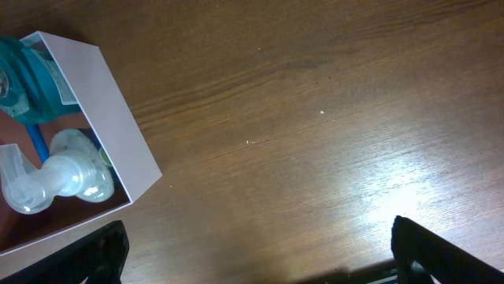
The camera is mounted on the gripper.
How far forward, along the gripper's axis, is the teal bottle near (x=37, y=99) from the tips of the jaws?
146 millimeters
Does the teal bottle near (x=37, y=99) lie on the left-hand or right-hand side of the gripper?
left
